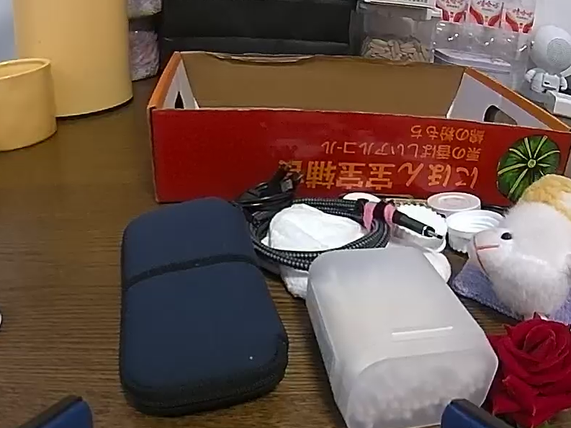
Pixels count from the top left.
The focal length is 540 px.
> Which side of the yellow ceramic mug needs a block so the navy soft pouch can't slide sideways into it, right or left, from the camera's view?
Right.
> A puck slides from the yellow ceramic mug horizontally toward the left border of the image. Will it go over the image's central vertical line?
No.
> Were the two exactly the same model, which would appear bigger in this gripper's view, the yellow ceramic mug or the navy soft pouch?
The navy soft pouch.
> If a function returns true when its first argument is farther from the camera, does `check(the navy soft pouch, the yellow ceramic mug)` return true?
No.
